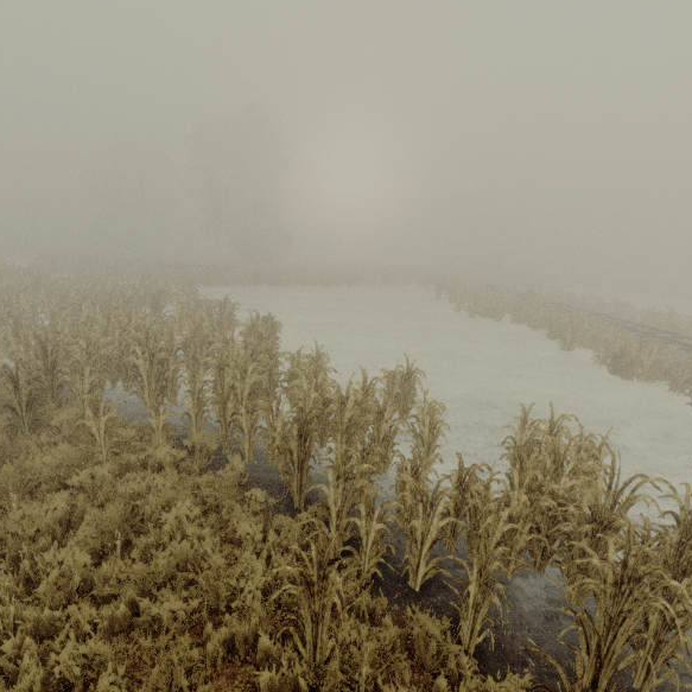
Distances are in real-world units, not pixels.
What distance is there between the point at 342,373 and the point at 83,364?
316 inches

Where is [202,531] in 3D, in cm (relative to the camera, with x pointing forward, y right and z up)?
(530, -204, -262)

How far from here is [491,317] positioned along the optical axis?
82.5 ft

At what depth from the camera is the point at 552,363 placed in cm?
1737

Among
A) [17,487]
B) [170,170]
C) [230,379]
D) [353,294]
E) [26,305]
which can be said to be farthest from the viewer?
[170,170]

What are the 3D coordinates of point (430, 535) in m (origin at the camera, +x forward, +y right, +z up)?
(4.78, 1.05, -2.39)

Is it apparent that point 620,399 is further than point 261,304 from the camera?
No

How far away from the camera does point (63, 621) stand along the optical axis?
416cm

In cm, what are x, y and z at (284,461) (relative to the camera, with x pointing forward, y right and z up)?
(641, -106, -196)

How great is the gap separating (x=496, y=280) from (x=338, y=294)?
21.3 metres

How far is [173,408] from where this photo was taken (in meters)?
9.82

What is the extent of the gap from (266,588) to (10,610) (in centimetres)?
283

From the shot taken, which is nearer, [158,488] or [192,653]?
[192,653]

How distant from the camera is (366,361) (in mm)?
15656

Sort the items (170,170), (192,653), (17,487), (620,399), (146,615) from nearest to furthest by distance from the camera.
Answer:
(192,653) < (146,615) < (17,487) < (620,399) < (170,170)

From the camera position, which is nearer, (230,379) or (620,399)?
(230,379)

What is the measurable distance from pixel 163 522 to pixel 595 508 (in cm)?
600

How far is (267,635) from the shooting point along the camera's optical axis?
3.95 m

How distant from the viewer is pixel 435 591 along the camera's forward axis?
5.05m

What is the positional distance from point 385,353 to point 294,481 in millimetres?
11361

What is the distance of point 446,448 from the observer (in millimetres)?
8997
